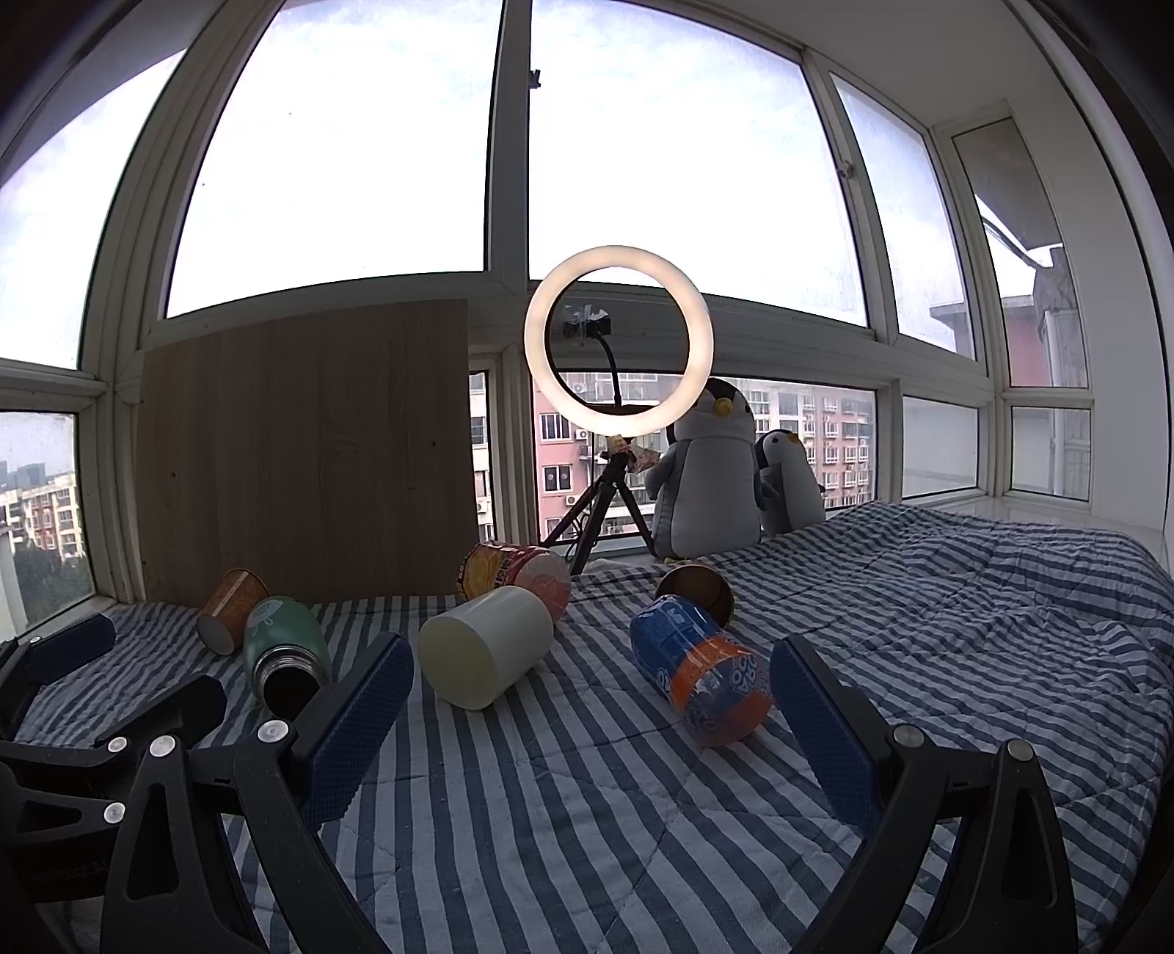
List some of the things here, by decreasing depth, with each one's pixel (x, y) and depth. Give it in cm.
- penguin plush toy: [793, 496], 74.4 cm
- penguin plush toy: [706, 489], 68.2 cm
- black tripod: [600, 494], 62.9 cm
- wooden board: [325, 456], 52.4 cm
- ring light: [687, 296], 49.2 cm
- brown paper cup: [700, 584], 40.2 cm
- brown paper cup: [221, 624], 33.2 cm
- white cylinder: [470, 653], 29.4 cm
- green thermos bottle: [287, 659], 25.3 cm
- blue plastic bottle: [719, 686], 23.6 cm

